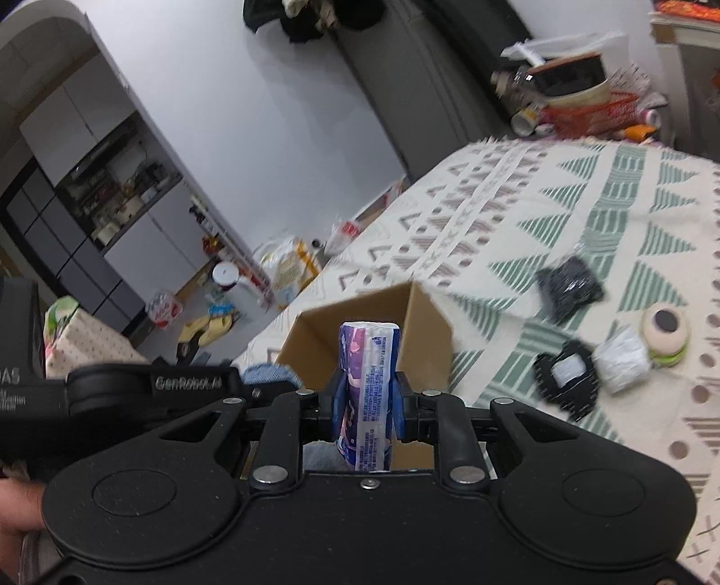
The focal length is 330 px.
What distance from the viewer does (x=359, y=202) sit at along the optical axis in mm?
1635

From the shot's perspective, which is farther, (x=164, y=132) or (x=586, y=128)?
(x=164, y=132)

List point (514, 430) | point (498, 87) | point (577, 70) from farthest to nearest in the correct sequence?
point (498, 87)
point (577, 70)
point (514, 430)

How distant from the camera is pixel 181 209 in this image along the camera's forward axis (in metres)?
2.152

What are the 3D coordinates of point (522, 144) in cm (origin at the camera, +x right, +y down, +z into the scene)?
(30.1, -29.8, 56.6)

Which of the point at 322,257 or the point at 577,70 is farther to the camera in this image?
the point at 322,257

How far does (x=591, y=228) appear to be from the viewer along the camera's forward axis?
0.343m

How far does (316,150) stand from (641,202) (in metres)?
1.375

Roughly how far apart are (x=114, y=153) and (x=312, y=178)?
1.980m

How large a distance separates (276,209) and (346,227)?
324 mm

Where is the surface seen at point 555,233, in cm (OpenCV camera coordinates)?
(23.5, -7.9, 37.4)

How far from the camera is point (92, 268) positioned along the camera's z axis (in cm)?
216.6

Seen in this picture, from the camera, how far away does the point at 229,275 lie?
143.5 centimetres

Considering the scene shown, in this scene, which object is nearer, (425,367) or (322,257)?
(425,367)

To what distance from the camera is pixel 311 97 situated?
1.329 m

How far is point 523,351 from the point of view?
0.291 metres

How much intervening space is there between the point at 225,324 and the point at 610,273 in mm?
1656

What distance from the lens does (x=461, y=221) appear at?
49.7 centimetres

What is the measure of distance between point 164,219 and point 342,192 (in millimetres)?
1488

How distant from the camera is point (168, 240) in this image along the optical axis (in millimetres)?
2164

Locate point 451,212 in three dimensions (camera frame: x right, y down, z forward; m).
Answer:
(0.132, -0.136, 0.522)

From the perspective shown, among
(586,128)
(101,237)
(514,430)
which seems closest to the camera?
(514,430)

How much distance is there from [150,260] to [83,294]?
3.060 ft
